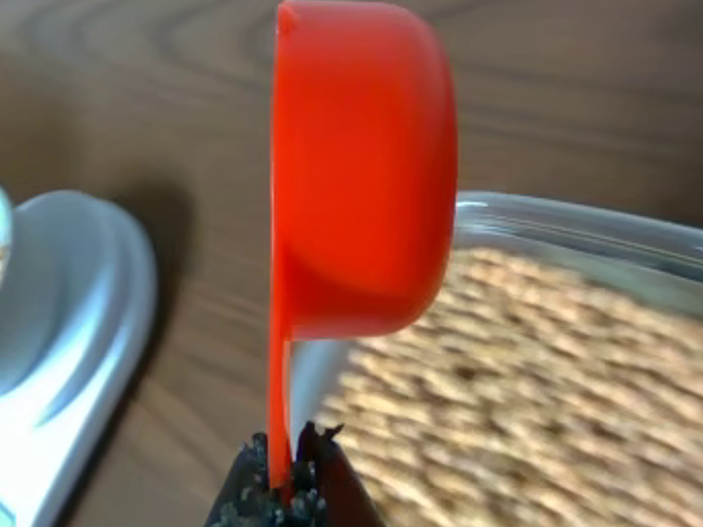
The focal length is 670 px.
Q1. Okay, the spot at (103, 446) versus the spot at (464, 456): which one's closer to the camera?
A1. the spot at (464, 456)

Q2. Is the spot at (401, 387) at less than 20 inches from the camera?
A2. yes

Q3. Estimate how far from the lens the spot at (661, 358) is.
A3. 7.4 inches

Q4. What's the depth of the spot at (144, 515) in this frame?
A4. 11.6 inches

